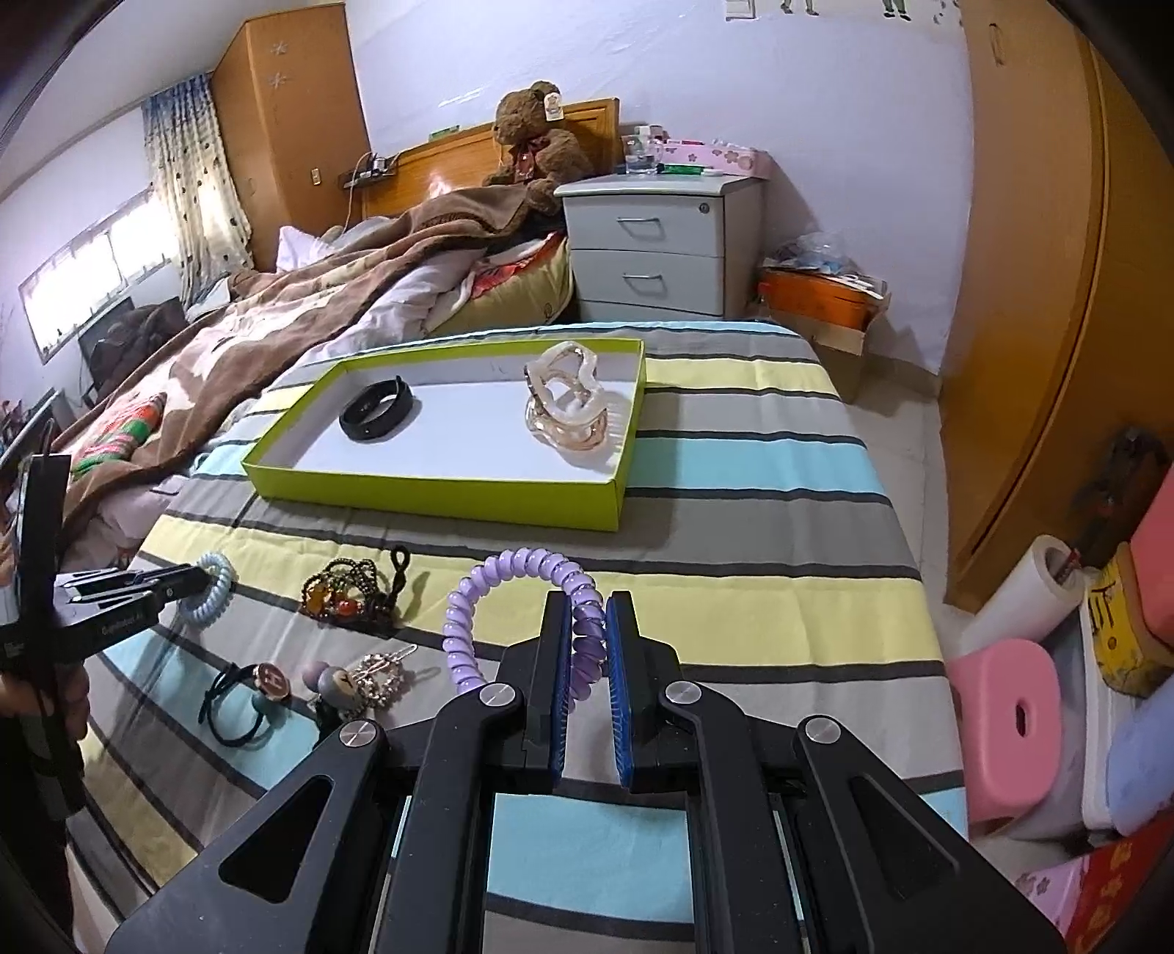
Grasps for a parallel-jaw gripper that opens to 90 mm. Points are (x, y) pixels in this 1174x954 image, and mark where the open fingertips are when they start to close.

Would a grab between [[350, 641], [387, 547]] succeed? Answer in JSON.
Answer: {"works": true}

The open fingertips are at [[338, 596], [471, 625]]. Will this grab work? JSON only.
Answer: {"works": false, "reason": "slips"}

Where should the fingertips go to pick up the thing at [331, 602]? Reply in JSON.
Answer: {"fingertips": [[339, 639], [376, 548]]}

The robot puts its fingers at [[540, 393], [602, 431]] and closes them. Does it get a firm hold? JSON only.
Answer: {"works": false, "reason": "finger_hits_object"}

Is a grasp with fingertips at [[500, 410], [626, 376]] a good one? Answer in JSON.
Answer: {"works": true}

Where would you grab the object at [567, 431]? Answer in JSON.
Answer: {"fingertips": [[518, 416], [616, 400]]}

